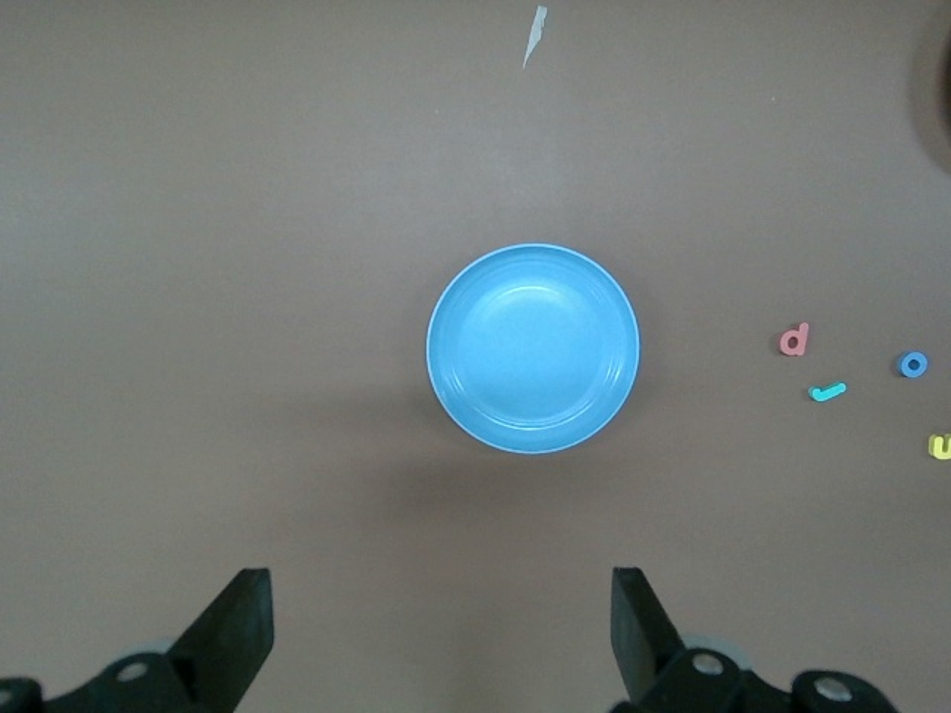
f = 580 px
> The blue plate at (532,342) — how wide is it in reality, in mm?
195
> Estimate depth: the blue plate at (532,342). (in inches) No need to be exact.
22
